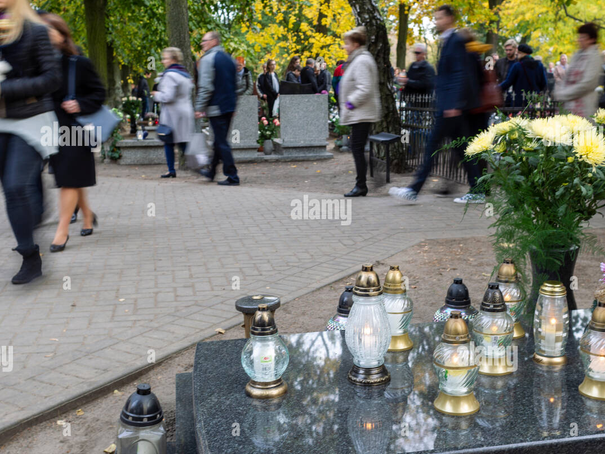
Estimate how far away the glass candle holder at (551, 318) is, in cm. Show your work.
Endpoints: (551, 280), (551, 365)
Actual size ≈ 38.7 cm
Apparent size = 365 - 280 = 85 px
Focal length ≈ 730 px
Depth = focal length * actual size / apparent size = 730 * 38.7 / 85 = 332.4 cm
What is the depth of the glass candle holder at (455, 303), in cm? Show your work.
Endpoints: (460, 278), (434, 322)
Actual size ≈ 28.2 cm
Apparent size = sqrt((460 - 434)^2 + (322 - 278)^2) = 51 px
Depth = focal length * actual size / apparent size = 730 * 28.2 / 51 = 403.6 cm
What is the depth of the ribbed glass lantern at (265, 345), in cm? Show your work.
Endpoints: (265, 304), (265, 398)
Actual size ≈ 39.3 cm
Apparent size = 398 - 304 = 94 px
Depth = focal length * actual size / apparent size = 730 * 39.3 / 94 = 305.2 cm
